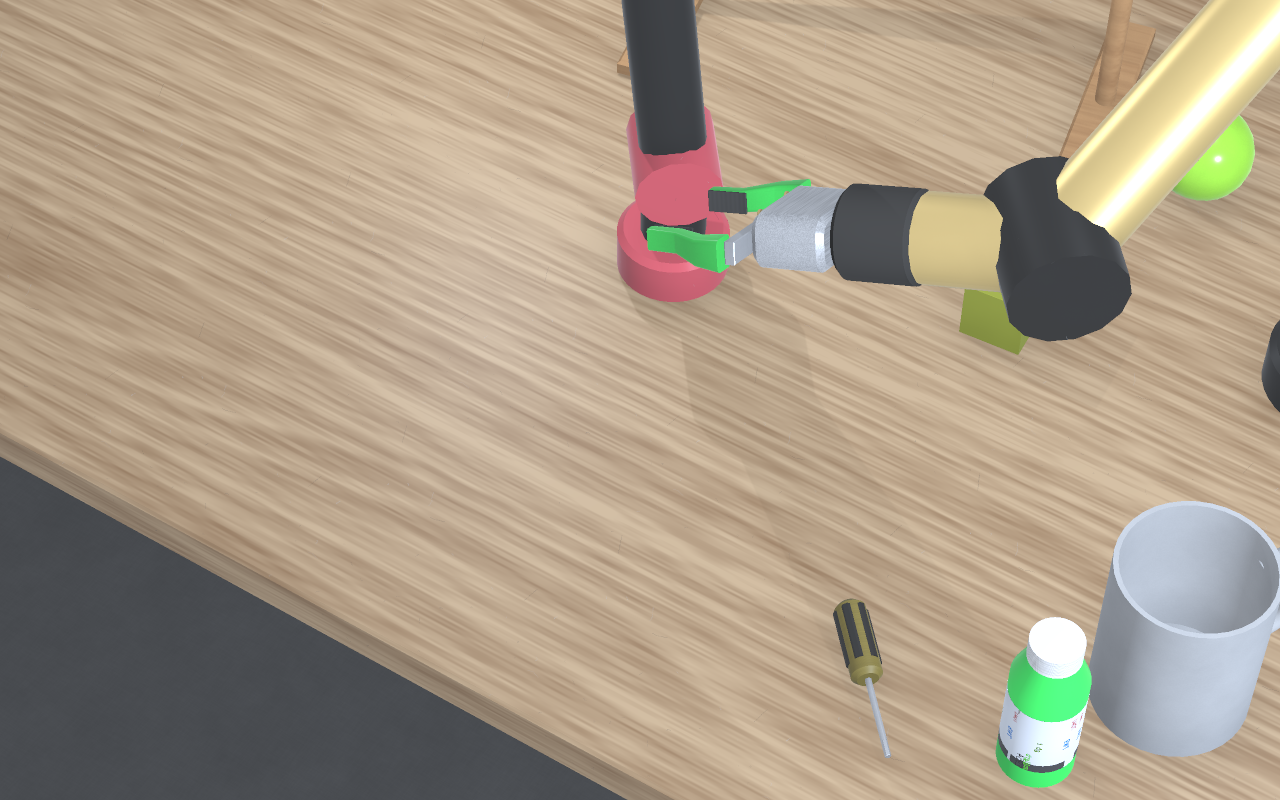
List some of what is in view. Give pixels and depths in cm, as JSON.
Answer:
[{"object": "bottle", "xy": [1044, 705], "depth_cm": 152.2}]

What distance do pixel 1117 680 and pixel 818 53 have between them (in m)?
0.56

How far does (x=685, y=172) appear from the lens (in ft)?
5.65

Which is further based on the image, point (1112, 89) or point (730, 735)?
point (1112, 89)

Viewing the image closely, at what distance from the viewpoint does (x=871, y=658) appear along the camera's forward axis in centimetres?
161.1

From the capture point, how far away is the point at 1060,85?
1932 mm

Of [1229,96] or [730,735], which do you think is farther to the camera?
[730,735]

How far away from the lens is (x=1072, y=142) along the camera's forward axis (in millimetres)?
1881

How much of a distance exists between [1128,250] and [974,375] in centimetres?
14.8

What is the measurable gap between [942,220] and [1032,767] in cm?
30.6

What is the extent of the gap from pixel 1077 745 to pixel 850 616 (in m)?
0.15

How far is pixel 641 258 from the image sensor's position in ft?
5.85

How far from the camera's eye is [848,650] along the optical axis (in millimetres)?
1619

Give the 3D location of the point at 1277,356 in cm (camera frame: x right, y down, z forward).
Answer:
(38.1, -2.6, 173.5)

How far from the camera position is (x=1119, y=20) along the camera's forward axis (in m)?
1.84

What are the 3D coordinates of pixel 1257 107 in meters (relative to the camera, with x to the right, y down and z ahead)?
(0.408, -0.193, 1.919)

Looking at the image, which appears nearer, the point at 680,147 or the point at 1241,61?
the point at 1241,61

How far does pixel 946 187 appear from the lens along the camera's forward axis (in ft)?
6.14
